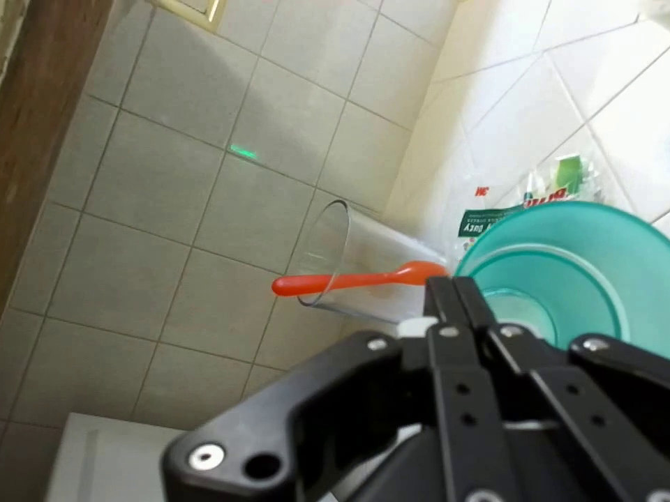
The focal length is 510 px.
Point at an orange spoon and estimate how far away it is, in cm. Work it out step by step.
Location: (293, 284)
Opposite edges: (271, 285), (444, 270)
Size in pixels = sqrt((444 - 271)^2 + (285 - 270)^2) = 174 px
True size: about 14.7 cm
Depth = focal length * true size / size in pixels = 510 * 14.7 / 174 = 43.1 cm
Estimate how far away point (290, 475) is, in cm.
8.8
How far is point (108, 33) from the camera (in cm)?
49.3
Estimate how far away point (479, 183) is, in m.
0.481
